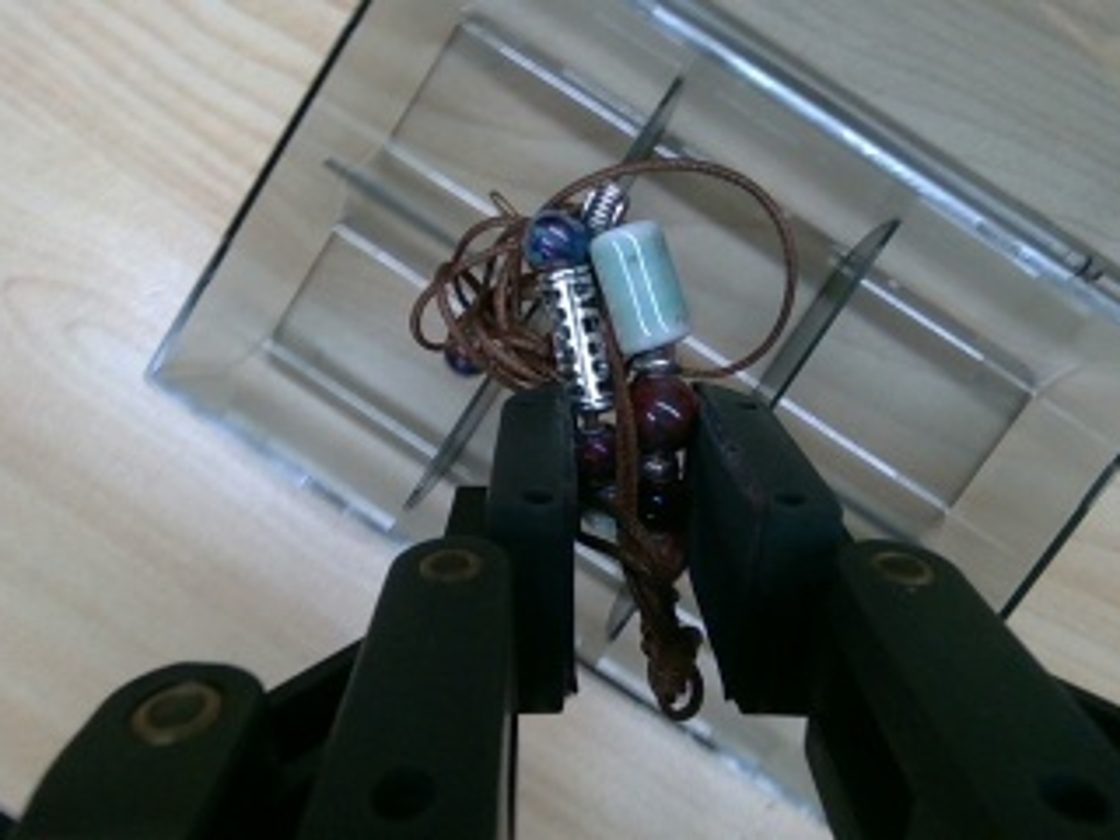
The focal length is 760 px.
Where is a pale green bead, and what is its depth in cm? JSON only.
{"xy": [638, 285], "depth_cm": 9.7}
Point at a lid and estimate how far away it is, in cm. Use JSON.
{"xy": [1055, 145], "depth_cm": 19.2}
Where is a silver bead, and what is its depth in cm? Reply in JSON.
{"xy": [579, 334], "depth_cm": 10.0}
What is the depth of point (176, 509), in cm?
21.5
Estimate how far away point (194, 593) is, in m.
0.22
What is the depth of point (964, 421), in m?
0.20
